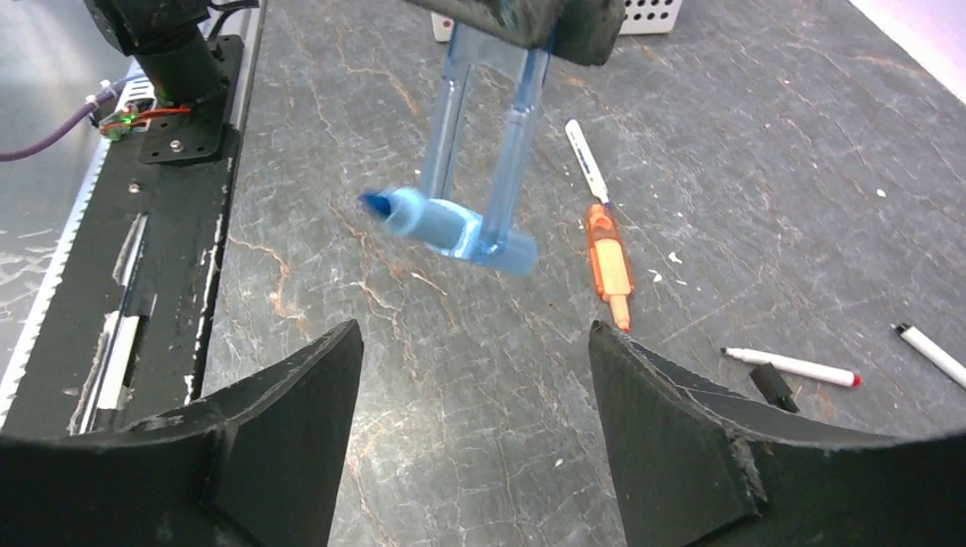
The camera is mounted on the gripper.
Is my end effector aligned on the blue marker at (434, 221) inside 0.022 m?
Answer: No
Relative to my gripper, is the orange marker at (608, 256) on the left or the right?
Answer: Right
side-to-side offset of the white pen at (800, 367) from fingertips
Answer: 0.213 m right
